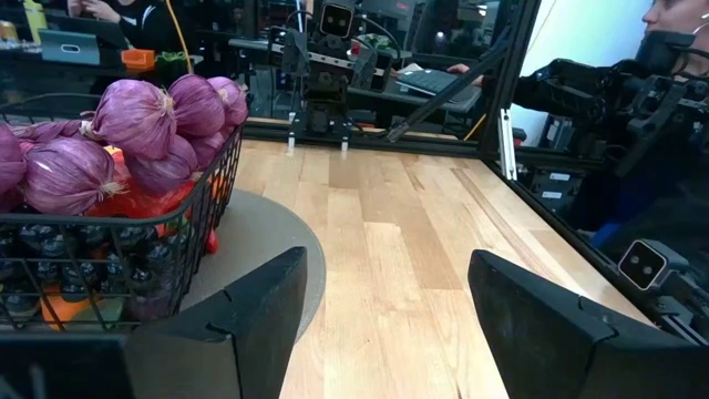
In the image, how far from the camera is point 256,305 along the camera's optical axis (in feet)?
0.224

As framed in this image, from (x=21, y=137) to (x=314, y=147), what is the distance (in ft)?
1.717

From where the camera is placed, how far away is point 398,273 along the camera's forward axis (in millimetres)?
407

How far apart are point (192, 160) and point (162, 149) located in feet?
0.105

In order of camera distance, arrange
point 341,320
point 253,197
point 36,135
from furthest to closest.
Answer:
point 253,197 > point 341,320 > point 36,135

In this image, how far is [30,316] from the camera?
269mm

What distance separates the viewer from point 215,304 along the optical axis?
0.068 m

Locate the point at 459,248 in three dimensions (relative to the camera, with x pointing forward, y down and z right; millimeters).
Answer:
(463, 59, 131)

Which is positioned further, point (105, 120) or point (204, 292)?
point (204, 292)

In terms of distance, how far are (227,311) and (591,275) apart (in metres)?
0.479

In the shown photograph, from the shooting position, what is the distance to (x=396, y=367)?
0.960ft

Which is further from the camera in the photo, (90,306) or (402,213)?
(402,213)

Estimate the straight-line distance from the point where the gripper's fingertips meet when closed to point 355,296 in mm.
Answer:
277

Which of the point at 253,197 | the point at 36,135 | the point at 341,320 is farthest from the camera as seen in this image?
the point at 253,197

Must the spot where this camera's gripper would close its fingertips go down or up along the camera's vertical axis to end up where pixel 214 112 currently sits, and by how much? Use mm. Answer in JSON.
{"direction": "up", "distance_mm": 100}

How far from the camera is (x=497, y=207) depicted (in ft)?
1.933

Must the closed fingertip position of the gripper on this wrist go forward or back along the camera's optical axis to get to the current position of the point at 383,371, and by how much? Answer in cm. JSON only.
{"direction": "forward", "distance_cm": 17.7}

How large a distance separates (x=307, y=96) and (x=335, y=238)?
0.258 m

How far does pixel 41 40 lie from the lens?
156.7cm

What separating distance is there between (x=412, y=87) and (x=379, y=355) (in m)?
0.870

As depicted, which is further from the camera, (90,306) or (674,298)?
(674,298)

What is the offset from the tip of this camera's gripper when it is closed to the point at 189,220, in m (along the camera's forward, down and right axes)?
(0.153, -0.006, -0.133)

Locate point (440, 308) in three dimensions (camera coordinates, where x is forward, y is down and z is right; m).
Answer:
(0.373, 0.110, 0.086)

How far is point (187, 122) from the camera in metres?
0.310

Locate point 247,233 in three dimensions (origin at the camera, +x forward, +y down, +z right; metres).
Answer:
(0.446, 0.038, -0.137)

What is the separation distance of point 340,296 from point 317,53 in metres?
0.383

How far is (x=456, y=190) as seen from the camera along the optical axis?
0.634m
